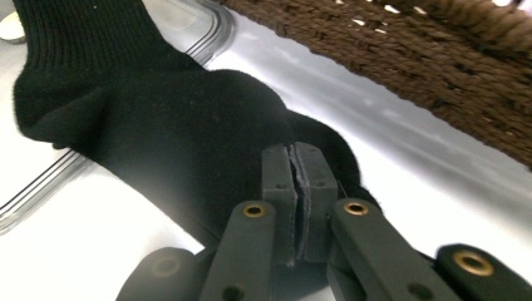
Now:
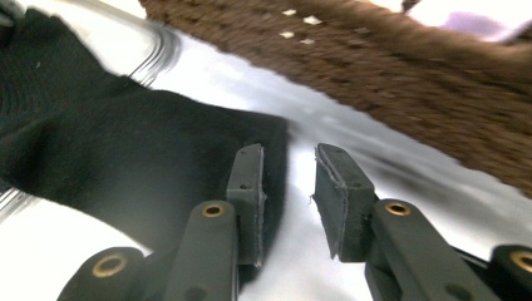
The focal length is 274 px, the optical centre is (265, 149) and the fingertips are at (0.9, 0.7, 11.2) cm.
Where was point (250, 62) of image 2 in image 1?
[310, 48]
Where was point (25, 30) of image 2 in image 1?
out of view
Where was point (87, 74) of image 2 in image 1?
[149, 43]
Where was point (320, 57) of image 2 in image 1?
[393, 47]
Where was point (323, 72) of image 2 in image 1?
[392, 64]
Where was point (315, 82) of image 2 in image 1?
[381, 73]
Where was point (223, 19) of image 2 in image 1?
[292, 1]
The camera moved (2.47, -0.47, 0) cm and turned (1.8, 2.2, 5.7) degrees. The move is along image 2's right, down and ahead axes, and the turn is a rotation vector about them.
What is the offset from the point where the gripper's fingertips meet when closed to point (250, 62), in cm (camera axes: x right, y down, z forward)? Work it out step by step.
In image 1: (310, 48)
Lens distortion: small
Without the rotation = (310, 48) rotated by (-1.8, -2.2, -5.7) degrees = (289, 55)
Disparity in x = 289 - 250 = 39 px
Pixels from centre = 289 - 265 = 24 px
Depth = (focal length × move right - pixels from centre × move ahead) / disparity = (274 × 2.47 - 24 × 0) / 39 = (676.78 - 0) / 39 = 676.78 / 39 = 17.4 cm
Right of the camera = (x - centre x) × depth / focal length = (250 - 265) × 17.4 / 274 = -1.0 cm
Down from the camera = (y - centre y) × depth / focal length = (62 - 149) × 17.4 / 274 = -5.5 cm
From the fingertips = (right, down, depth) - fingertips = (-1.0, -5.5, 17.4) - (0.9, 0.7, 11.2) = (-1.9, -6.2, 6.2) cm
Between the fingers? no
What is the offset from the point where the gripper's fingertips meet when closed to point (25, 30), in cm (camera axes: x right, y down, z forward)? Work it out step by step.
In image 1: out of view, so can't triangulate
Depth ≈ 19.0 cm
Right of the camera ≈ -16.8 cm
Down from the camera ≈ -8.3 cm
From the fingertips = (right, down, depth) - fingertips = (-16.8, -8.3, 19.0) - (0.9, 0.7, 11.2) = (-17.7, -9.0, 7.8) cm
Between the fingers? no
